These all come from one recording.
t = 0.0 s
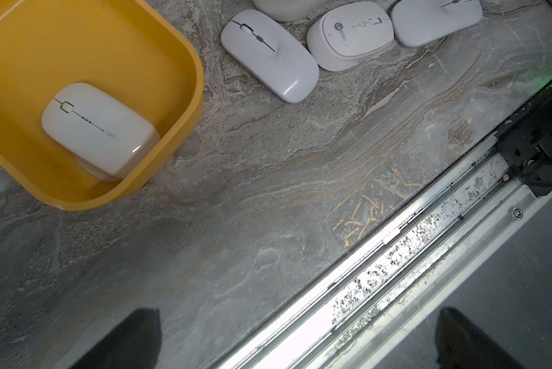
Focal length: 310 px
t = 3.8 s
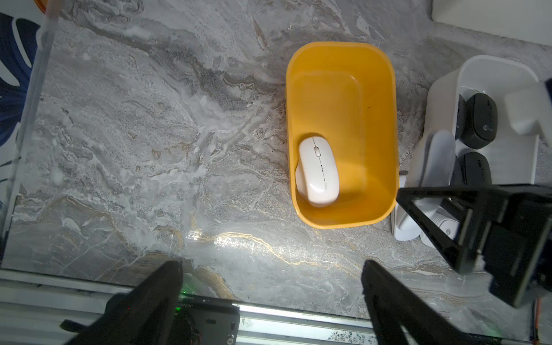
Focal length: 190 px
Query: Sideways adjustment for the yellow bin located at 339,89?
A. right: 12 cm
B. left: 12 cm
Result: A. right: 12 cm
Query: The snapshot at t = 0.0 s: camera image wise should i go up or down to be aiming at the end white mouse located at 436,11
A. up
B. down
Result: A. up
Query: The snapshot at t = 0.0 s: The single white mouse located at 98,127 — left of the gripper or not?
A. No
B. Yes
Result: B. Yes
